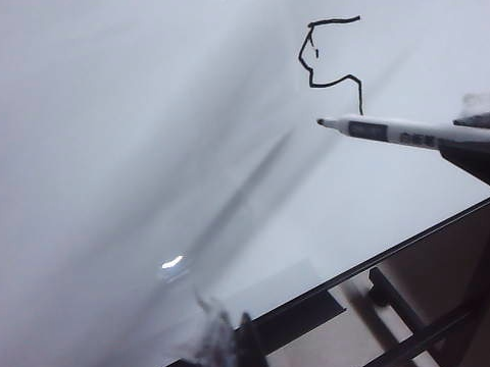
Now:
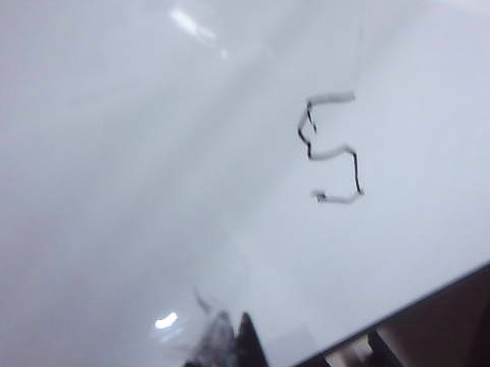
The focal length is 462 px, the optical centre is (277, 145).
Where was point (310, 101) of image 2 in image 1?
[312, 22]
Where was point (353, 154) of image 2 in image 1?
[357, 81]
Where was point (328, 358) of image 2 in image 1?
[330, 290]
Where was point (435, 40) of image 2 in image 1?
out of view
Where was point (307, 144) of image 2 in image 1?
[309, 69]
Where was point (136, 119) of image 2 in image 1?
[120, 39]
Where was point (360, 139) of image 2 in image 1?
[365, 64]
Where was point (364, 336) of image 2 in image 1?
[365, 272]
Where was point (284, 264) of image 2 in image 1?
[285, 198]
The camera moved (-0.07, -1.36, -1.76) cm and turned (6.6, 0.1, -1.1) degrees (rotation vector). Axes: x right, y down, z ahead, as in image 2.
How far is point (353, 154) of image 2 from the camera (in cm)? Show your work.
Same point in image 1: (357, 81)
Lens distortion: small
With the camera's turn undone = (357, 81) rotated by (-6.6, -0.1, 1.1) degrees = (356, 136)
Disparity in y = 136 − 154 = -18 px
Pixels from centre = 136 − 145 = -9 px
Depth = (focal length × move down − pixels from centre × move ahead) ÷ disparity = (462 × (-1.36) − (-9) × (-1.76)) ÷ (-18) = (-628.32 − 15.84) ÷ (-18) = -644.16 ÷ (-18) = 35.8 cm
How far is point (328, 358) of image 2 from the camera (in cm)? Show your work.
Same point in image 1: (330, 290)
Lens distortion: small
With the camera's turn undone = (330, 290) rotated by (-6.6, -0.1, 1.1) degrees = (328, 352)
Disparity in y = 352 − 358 = -6 px, too small to triangulate
Depth ≈ 50.6 cm
